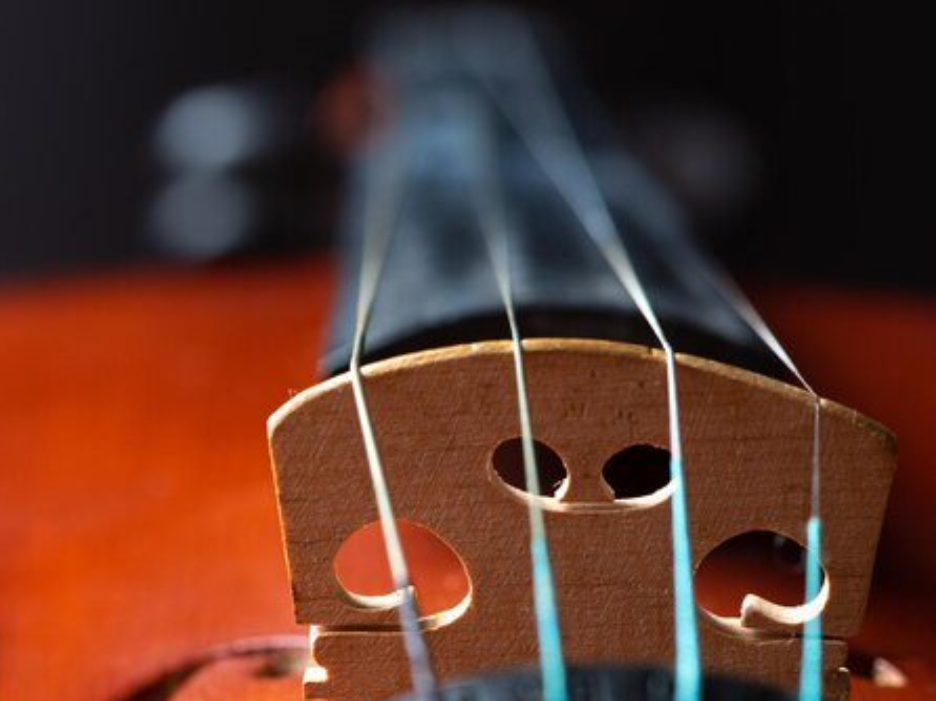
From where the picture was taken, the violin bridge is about 0.172 m away.
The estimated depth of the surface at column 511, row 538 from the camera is 0.172 m.
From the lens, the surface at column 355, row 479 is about 0.171 m away.
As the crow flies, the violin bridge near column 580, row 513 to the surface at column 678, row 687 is 0.019 m.
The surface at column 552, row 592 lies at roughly 0.173 m from the camera.
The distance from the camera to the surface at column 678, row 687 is 0.157 m.
